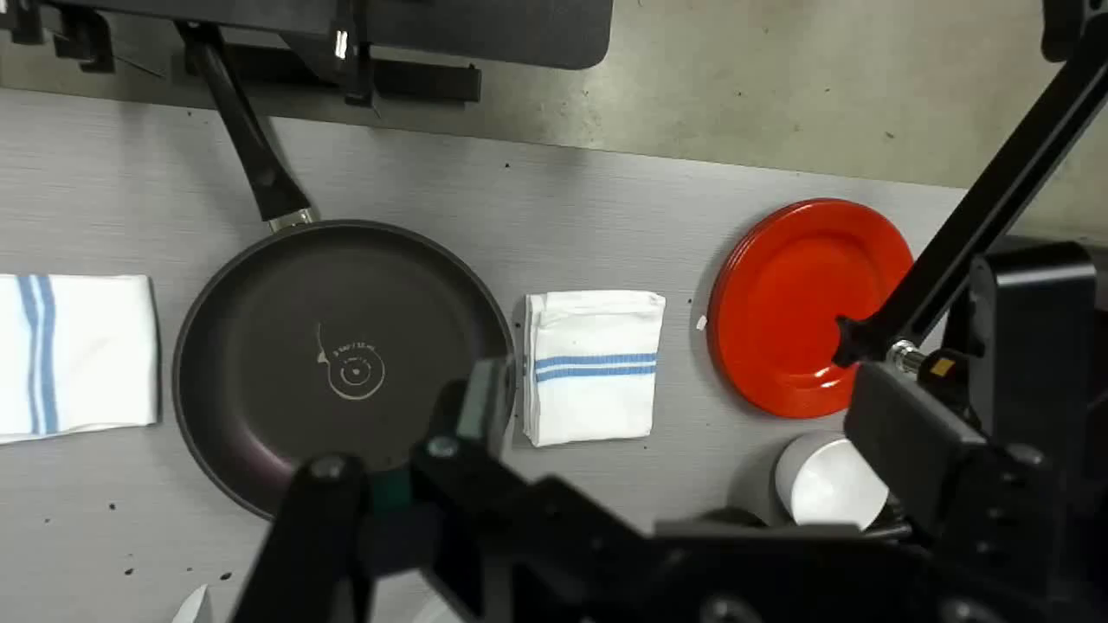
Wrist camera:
Operator: Find the distance between the folded white cloth and the camera.
A: 68 centimetres
B: 120 centimetres
Robot: A
Operator: Hey, which is nearer the camera, the pan or the white bowl?
A: the white bowl
B: the pan
Robot: B
Operator: 10 centimetres of clearance, enough for the folded white cloth?
A: Yes
B: No
Robot: B
